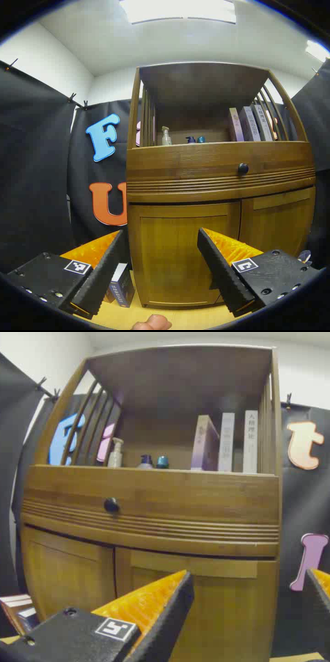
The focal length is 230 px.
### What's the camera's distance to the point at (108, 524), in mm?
Looks like 405 mm.

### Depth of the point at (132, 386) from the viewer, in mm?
I'd estimate 696 mm.

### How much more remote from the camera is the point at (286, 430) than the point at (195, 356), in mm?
It's 354 mm farther away.

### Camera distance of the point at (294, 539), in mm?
The camera is 785 mm from the point at (294, 539).

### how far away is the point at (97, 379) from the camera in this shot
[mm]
Its depth is about 654 mm.

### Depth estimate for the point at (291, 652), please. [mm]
676 mm from the camera.

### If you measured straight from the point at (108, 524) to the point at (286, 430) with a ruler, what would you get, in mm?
I get 919 mm.

